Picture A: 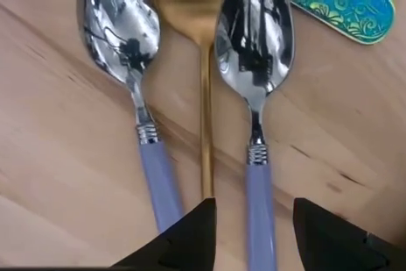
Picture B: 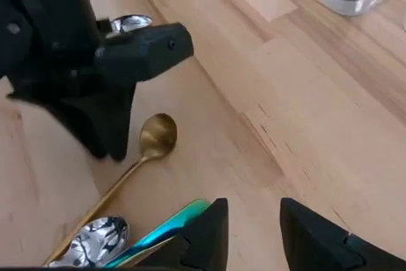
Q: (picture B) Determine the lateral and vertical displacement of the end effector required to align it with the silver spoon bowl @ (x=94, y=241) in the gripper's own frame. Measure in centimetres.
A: 10.8 to the left and 6.9 down
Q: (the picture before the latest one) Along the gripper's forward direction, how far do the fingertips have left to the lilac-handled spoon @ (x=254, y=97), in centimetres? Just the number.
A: 3.6
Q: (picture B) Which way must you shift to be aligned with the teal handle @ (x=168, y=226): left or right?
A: left
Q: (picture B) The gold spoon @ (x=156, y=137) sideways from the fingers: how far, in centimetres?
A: 7.4 to the left
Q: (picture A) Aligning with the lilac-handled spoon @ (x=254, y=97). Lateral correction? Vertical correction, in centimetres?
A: 0.0 to the left and 3.7 up
